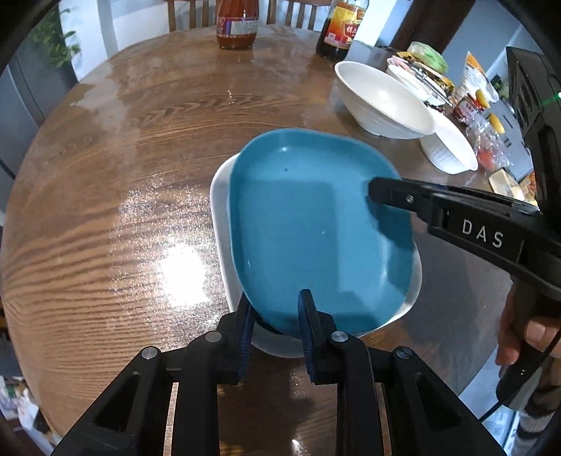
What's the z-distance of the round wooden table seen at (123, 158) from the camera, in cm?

16.3 centimetres

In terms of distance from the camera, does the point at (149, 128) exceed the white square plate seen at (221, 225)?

Yes

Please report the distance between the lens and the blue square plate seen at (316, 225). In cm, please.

14.6 centimetres

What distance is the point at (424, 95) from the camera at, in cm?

21.4 centimetres

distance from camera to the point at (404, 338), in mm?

153 millimetres

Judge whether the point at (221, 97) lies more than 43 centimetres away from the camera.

No

